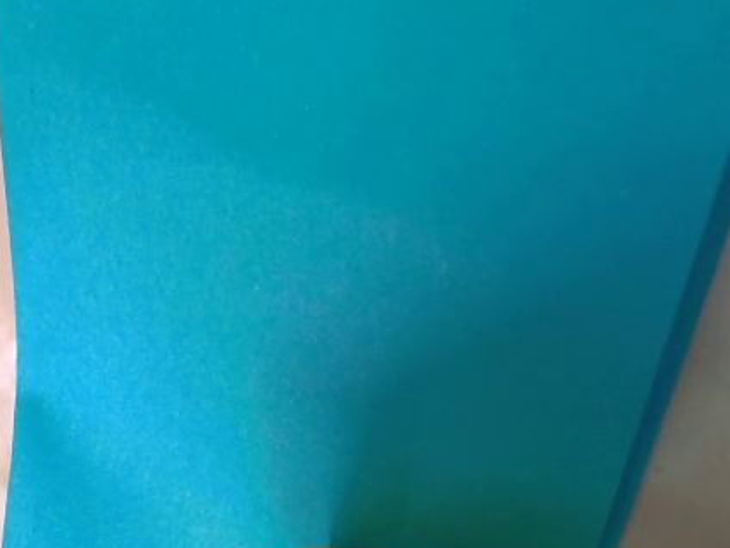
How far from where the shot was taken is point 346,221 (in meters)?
0.077

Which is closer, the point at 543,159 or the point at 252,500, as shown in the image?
the point at 543,159

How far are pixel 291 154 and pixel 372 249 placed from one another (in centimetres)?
1.5

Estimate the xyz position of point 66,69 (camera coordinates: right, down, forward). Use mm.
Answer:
(-41, -28, 94)

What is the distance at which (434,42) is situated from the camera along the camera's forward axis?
6.9cm

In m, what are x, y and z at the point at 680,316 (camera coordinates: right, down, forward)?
(0.029, 0.004, 0.063)

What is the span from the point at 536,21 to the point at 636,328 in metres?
0.030

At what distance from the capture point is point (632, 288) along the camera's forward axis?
0.064 metres

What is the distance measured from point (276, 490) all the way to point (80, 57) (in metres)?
0.065

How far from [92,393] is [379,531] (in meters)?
0.053

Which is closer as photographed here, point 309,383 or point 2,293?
point 309,383

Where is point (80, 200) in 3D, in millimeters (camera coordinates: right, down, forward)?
(-41, -11, 98)

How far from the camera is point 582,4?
6.2 centimetres

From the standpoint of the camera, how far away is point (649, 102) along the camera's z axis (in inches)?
2.39

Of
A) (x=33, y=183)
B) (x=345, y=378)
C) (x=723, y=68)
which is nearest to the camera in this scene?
(x=723, y=68)

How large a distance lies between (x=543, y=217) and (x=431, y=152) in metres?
0.013

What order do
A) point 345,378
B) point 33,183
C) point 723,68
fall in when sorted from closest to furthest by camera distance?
point 723,68 → point 345,378 → point 33,183

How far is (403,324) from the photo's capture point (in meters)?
0.076

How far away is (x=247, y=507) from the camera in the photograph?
0.311ft

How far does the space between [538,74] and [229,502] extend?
7.0 cm

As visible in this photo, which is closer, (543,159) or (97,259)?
(543,159)

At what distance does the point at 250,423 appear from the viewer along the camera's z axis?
91 millimetres

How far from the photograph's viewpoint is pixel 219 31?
81 mm
